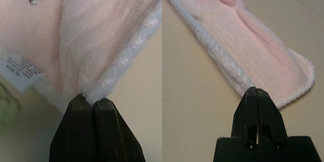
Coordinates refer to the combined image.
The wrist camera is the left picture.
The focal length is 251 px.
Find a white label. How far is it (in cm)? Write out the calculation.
Location: (17, 69)
Endpoints: (4, 57), (33, 84)
Apparent size = sqrt((33 - 4)**2 + (84 - 57)**2) = 40 px
Physical size ~ 2.7 cm
Distance from the camera = focal length * physical size / apparent size = 251 * 2.7 / 40 = 16.9 cm
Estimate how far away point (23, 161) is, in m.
0.16
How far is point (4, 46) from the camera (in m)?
0.17
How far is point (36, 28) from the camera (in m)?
0.17
